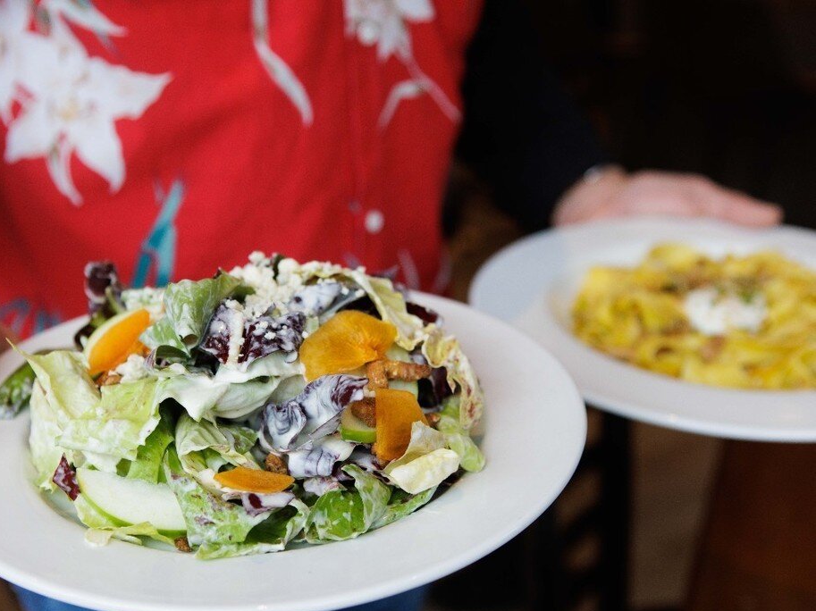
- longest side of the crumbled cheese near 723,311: 2.0 in.
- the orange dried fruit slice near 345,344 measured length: 1.7 in.
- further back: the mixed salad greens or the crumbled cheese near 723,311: The crumbled cheese.
